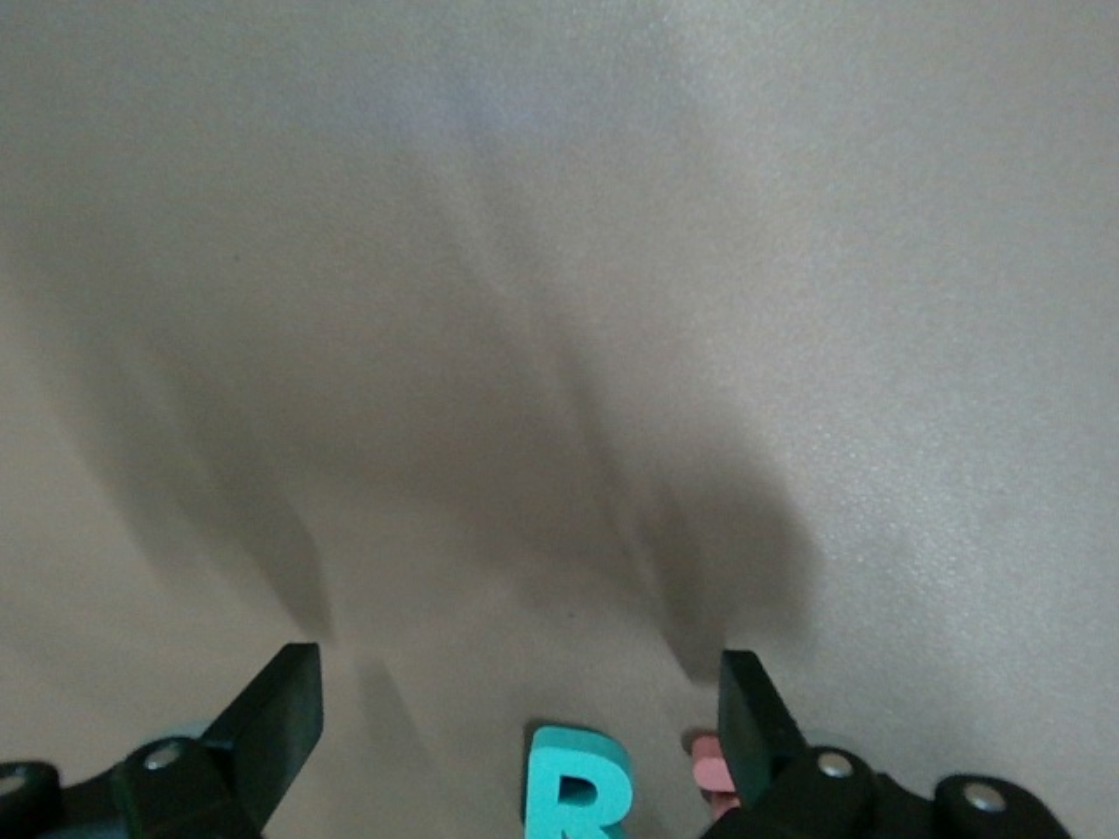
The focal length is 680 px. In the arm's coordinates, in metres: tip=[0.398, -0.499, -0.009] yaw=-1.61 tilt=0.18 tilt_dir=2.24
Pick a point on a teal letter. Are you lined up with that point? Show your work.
Teal letter: at (581, 778)
Where the gripper would land: (522, 683)
Error right in the image ≈ 0.014 m
Error up in the image ≈ -0.026 m
Image right, in the arm's axes = (cos(yaw), sin(yaw)) = (cos(-1.61), sin(-1.61)) = (-0.039, -0.999)
Image up, in the arm's axes = (-sin(yaw), cos(yaw)) = (0.999, -0.039)
Move = error right · image right + error up · image up = 0.014 · (-0.039, -0.999) + (-0.026) · (0.999, -0.039) = (-0.027, -0.013) m
New position = tip + move = (0.398, -0.499) + (-0.027, -0.013) = (0.371, -0.512) m
Distance to move = √((-0.027)² + (-0.013)²) = 0.030 m
Lined up (within 0.02 m)? 0.030 ≥ 0.02, so no
